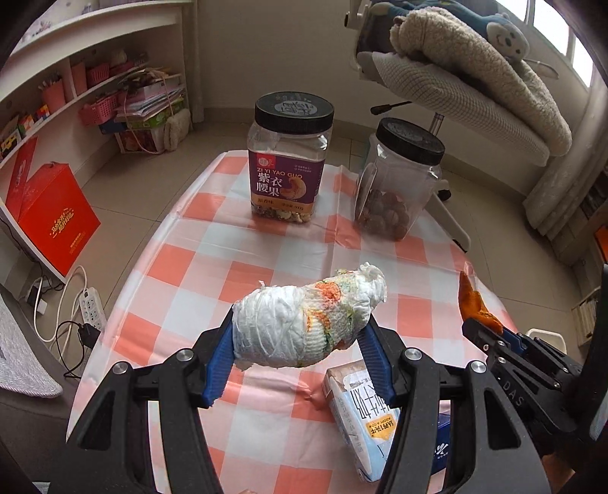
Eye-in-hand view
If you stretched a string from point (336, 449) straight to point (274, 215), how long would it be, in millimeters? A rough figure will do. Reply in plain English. Best guess: 314 mm.
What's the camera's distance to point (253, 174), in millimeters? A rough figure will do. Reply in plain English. Roughly 282 mm.
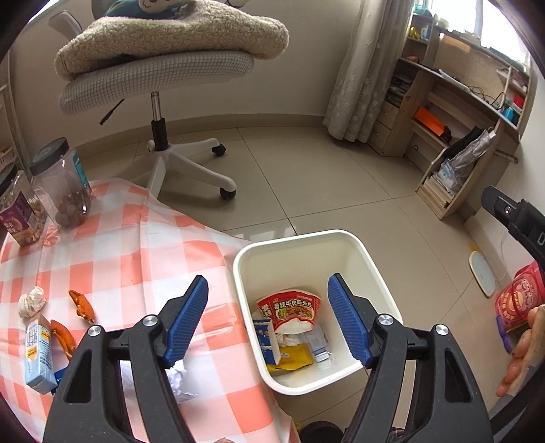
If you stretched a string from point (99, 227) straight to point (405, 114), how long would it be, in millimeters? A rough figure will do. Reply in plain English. Best guess: 1562 mm.
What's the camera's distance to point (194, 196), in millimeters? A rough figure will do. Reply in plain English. Roughly 740 mm.
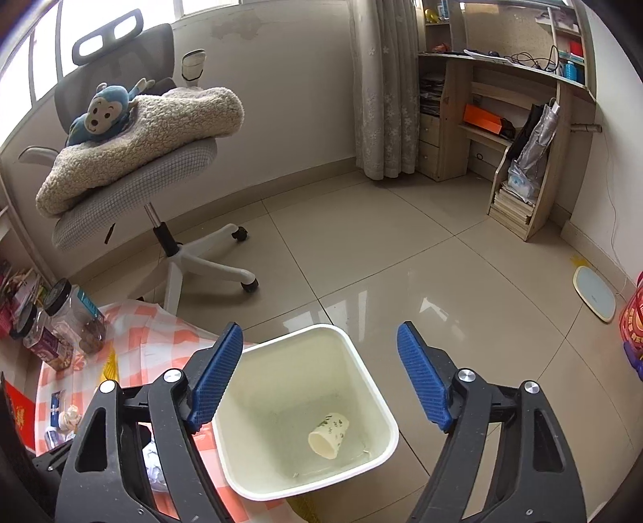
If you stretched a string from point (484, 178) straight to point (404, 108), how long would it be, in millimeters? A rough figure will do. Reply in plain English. Best guess: 707 mm.
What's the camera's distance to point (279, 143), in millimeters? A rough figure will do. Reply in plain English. Roughly 1150 mm.
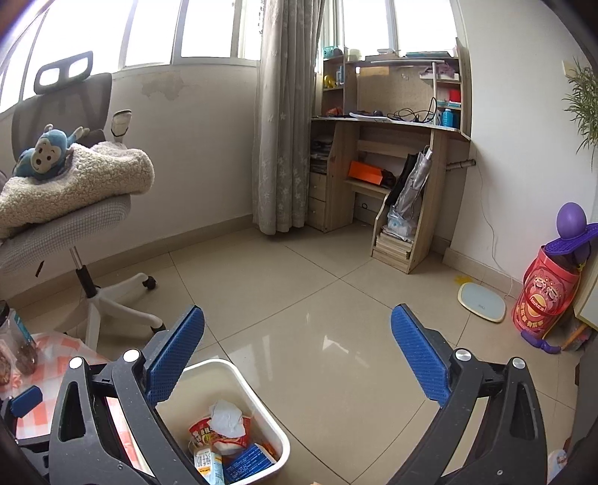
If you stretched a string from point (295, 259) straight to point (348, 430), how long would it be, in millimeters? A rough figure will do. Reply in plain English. Best guess: 856 mm.
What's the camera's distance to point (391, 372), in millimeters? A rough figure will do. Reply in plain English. Roughly 588 mm.
